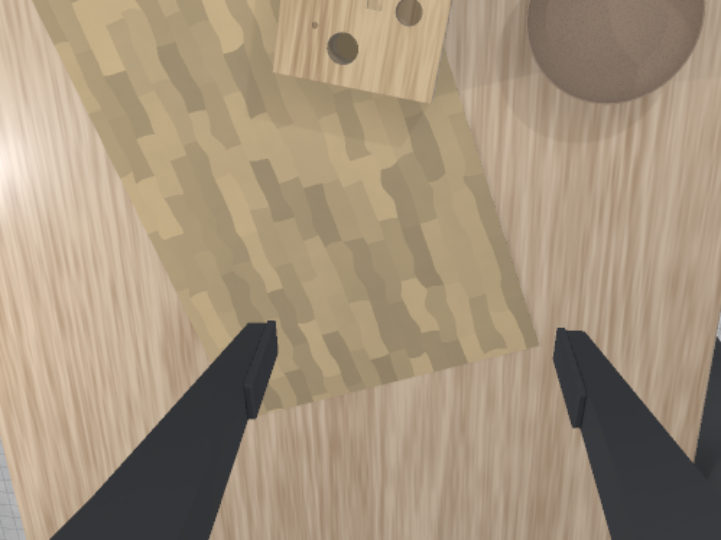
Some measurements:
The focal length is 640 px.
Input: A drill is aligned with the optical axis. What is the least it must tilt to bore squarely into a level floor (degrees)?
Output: roughly 26 degrees
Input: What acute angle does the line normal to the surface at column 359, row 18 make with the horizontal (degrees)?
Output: roughly 90 degrees
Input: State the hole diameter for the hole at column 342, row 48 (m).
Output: roughly 0.02 m
